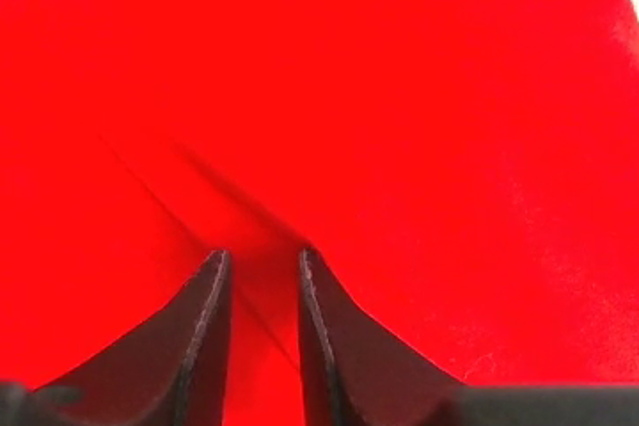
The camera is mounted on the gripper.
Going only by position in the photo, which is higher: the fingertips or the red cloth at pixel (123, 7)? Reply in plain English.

In the photo, the red cloth at pixel (123, 7) appears higher than the fingertips.

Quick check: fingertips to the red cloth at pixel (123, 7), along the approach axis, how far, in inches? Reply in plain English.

Along where the gripper points, the separation between its tips and the red cloth at pixel (123, 7) is 1.4 inches.

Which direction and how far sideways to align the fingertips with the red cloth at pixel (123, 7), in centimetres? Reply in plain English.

The lateral offset of the red cloth at pixel (123, 7) from the gripper fingertips is 2.8 centimetres left.

